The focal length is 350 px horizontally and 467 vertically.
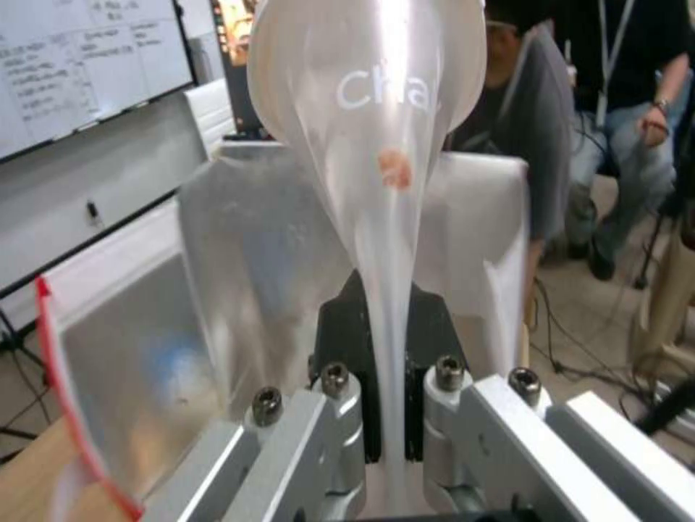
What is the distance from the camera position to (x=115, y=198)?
237.1cm

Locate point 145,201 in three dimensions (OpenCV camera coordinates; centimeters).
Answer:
(-147.7, -34.3, 256.9)

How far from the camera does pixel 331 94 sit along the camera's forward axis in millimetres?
130

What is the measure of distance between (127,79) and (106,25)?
0.23 metres

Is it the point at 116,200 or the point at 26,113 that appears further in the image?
the point at 116,200

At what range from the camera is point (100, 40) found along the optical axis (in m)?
2.00

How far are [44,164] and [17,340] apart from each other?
0.76 m

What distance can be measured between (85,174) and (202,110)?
1140mm

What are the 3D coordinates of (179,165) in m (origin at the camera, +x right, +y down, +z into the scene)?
(-1.305, -0.574, 2.725)

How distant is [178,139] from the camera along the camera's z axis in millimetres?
2692

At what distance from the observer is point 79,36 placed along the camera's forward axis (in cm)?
191.5

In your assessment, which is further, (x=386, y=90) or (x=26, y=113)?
(x=26, y=113)

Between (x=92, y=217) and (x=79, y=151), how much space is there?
322 millimetres

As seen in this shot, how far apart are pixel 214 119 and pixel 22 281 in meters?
1.43

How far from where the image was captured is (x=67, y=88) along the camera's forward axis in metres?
1.91

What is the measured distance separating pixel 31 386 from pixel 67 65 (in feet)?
4.20

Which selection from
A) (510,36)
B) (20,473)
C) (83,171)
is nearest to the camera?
(20,473)

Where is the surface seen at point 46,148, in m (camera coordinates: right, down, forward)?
(-1.736, -0.499, 2.011)

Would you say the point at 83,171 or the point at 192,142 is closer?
the point at 83,171

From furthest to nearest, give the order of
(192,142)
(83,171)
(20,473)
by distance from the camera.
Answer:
(192,142) → (83,171) → (20,473)

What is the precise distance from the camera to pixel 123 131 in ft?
7.70

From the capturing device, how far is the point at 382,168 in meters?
0.12

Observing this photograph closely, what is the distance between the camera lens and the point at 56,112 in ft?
6.20
